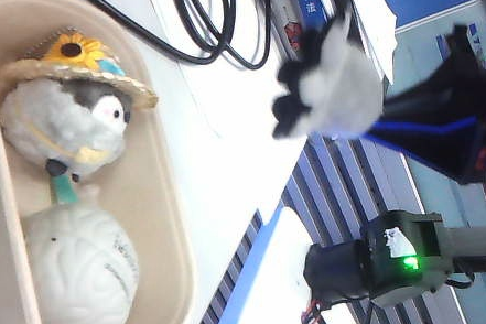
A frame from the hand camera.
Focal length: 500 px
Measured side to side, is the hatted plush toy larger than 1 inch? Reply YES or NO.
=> YES
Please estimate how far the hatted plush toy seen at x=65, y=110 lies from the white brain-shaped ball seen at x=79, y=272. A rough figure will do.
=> 3 inches
